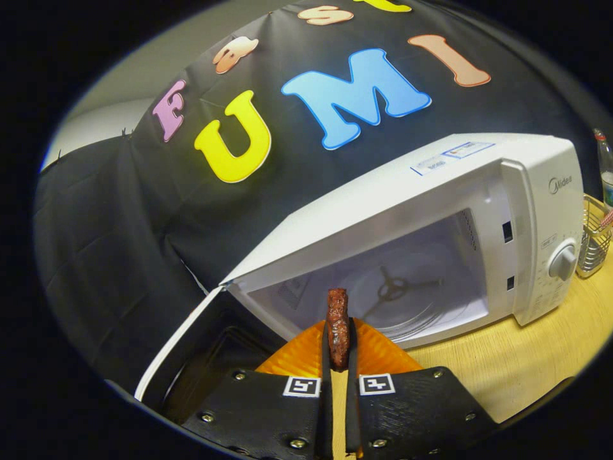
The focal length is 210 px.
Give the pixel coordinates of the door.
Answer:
[177,345]

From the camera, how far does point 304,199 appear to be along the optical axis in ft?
2.020

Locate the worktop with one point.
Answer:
[537,345]

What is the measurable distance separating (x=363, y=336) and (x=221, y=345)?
0.523 feet

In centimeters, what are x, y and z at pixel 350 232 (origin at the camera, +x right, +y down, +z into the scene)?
(2.9, 0.2, 13.9)

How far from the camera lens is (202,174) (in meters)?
0.689

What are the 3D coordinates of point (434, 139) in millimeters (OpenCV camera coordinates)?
(322, -280, 425)

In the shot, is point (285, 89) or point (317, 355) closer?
point (317, 355)

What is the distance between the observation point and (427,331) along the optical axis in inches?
8.14

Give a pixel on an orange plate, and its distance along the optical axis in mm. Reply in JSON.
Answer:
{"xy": [301, 354], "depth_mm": 87}

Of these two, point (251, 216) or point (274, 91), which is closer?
point (274, 91)

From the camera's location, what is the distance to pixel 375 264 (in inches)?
15.98

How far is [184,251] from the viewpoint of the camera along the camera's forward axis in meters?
0.819

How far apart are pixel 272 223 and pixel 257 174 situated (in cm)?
18.7

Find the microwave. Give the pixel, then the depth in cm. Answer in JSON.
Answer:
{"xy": [435, 211], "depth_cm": 11.7}

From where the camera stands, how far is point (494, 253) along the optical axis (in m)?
0.120

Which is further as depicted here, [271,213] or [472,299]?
[271,213]

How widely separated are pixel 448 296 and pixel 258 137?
66.0cm

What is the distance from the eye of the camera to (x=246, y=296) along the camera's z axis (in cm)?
21.9

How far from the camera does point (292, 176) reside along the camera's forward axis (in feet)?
1.961

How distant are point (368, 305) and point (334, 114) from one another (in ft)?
1.765
